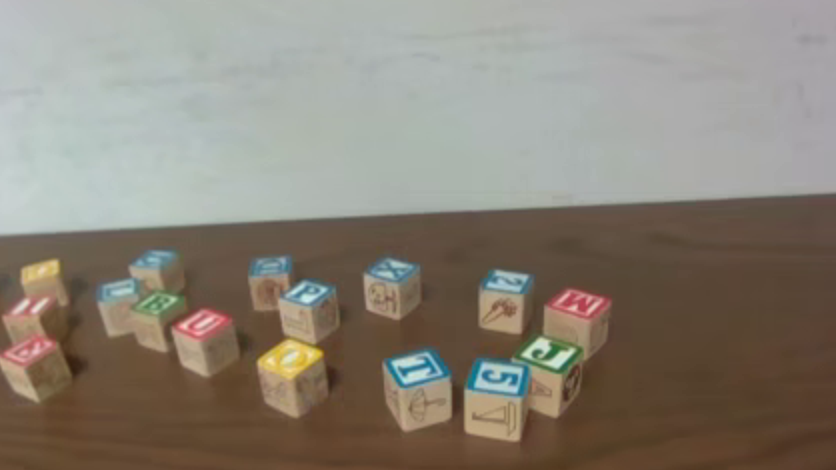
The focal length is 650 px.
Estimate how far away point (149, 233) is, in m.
0.645
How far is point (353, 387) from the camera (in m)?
0.395
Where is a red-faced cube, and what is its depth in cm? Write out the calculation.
Pixel: (205, 331)
Endpoints: (197, 310), (215, 371)
Size in pixels = √((215 - 197)² + (371 - 310)²) = 64 px
Real size ≈ 4.2 cm
Distance = focal length × real size / size in pixels = 650 × 4.2 / 64 = 42.7 cm
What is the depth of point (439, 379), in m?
0.346
